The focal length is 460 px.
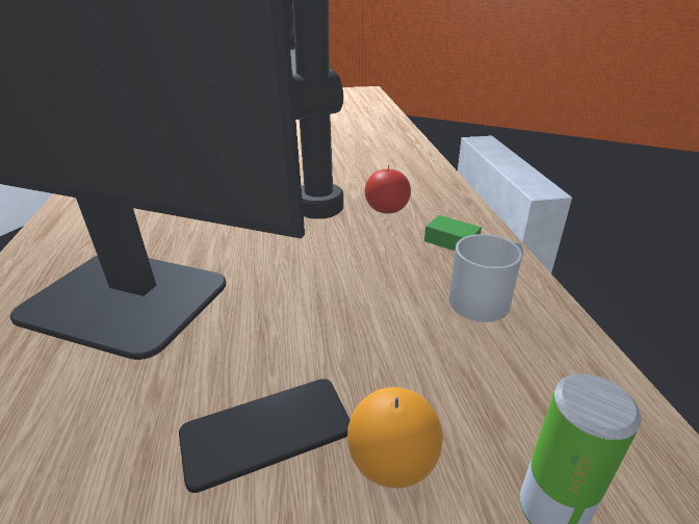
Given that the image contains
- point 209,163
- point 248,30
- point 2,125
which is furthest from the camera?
point 2,125

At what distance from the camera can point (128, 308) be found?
1.919 ft

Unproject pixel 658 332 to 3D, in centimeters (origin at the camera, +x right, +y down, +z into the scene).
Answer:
(121.9, 27.6, 176.4)

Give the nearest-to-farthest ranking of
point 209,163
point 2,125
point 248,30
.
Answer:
1. point 248,30
2. point 209,163
3. point 2,125

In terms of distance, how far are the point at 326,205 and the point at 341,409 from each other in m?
0.412

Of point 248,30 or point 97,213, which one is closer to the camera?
point 248,30

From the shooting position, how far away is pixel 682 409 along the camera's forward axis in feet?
4.782

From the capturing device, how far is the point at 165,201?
1.598 ft

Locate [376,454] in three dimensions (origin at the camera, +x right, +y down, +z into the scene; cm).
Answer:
(2.1, 14.9, 35.4)

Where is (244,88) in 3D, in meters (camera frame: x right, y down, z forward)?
(-0.087, -0.145, 0.387)

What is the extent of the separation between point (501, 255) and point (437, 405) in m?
0.226

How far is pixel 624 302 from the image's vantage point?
192.5 cm

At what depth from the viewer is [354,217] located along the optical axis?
0.801m

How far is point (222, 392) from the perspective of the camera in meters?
0.481

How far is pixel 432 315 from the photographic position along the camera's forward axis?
57.7 cm

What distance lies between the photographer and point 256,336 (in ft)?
1.810

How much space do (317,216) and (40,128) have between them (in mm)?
407

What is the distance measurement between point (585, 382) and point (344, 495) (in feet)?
0.703

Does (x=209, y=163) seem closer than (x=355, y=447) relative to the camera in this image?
No

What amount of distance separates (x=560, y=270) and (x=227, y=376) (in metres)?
1.982

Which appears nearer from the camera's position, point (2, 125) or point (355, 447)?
point (355, 447)

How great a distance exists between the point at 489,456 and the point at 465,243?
0.265 meters

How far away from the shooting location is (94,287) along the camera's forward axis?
623mm
